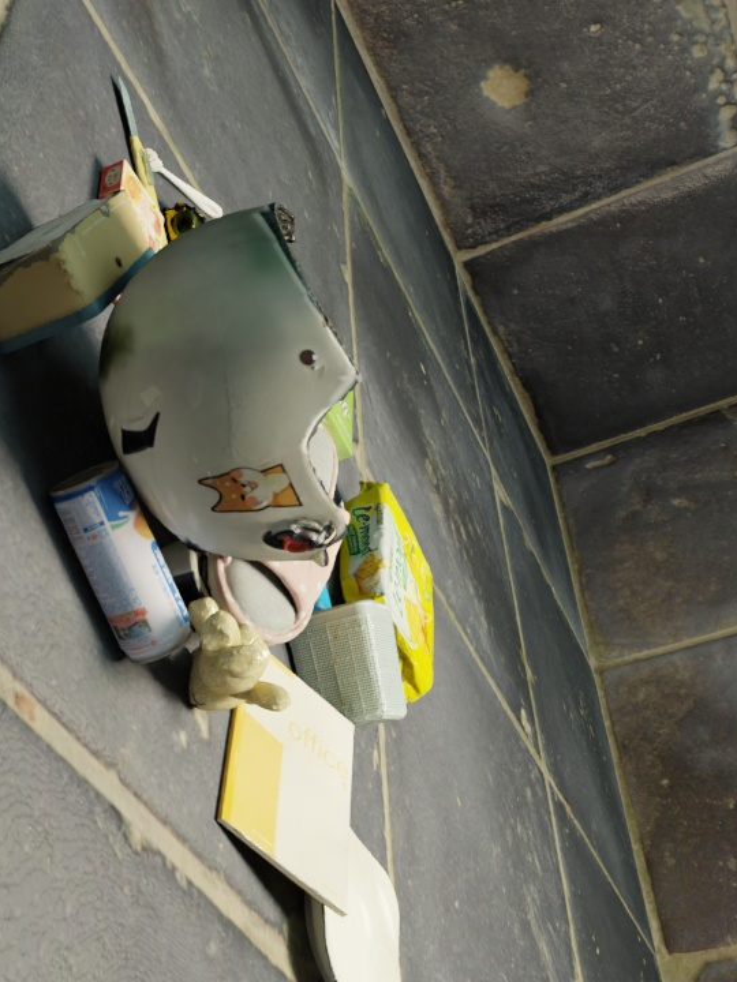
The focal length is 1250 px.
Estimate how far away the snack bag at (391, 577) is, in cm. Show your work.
Edge pixels: (346, 503), (430, 688)
True size ≈ 23.6 cm
Size in the image = √((430 - 346)² + (688 - 503)²) = 203 px
Depth = focal length × true size / size in the image = 1250 × 23.6 / 203 = 145.3 cm
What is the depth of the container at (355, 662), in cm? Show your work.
Edge pixels: (336, 605), (358, 725)
True size ≈ 11.8 cm
Size in the image = √((358 - 336)² + (725 - 605)²) = 122 px
Depth = focal length × true size / size in the image = 1250 × 11.8 / 122 = 120.9 cm
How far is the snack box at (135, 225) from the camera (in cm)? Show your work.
Edge pixels: (102, 171), (121, 292)
True size ≈ 11.0 cm
Size in the image = √((121 - 102)² + (292 - 171)²) = 122 px
Depth = focal length × true size / size in the image = 1250 × 11.0 / 122 = 112.7 cm
